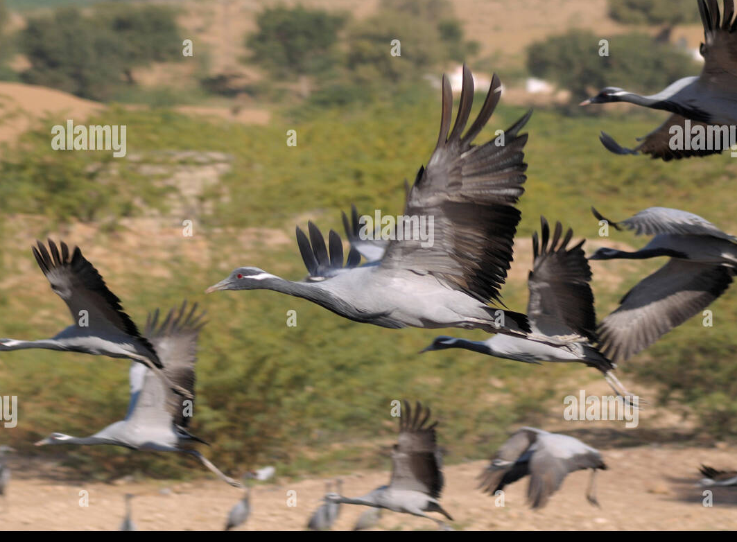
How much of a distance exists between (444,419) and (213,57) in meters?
41.5

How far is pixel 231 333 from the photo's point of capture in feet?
36.9

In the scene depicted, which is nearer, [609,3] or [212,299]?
[212,299]

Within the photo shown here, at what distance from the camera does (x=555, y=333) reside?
25.1 ft

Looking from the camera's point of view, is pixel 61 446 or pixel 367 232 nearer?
pixel 367 232

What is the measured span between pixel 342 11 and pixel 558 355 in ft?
155

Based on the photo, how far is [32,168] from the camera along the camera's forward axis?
14616 millimetres

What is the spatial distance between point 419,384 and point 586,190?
353 inches

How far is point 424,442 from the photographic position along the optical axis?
755 centimetres

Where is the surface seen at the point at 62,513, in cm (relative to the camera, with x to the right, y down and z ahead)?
(-270, 214, 972)

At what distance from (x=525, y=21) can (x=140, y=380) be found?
60.3 metres

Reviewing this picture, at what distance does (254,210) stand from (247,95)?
31462mm

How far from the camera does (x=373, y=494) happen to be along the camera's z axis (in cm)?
762

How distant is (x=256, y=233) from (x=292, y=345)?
7.89ft

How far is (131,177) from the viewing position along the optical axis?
1479 centimetres

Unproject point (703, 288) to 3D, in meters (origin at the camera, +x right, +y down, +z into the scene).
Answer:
(2.51, 0.13, 8.13)

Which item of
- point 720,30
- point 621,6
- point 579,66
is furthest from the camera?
point 621,6

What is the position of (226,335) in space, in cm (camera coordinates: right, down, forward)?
(-145, 66, 1122)

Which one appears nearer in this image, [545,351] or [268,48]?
[545,351]

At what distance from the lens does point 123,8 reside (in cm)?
4750

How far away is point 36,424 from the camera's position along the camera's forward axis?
1122 centimetres

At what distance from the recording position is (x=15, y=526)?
922 cm

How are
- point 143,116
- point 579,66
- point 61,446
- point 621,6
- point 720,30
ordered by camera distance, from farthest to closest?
point 621,6 > point 579,66 > point 143,116 > point 61,446 > point 720,30
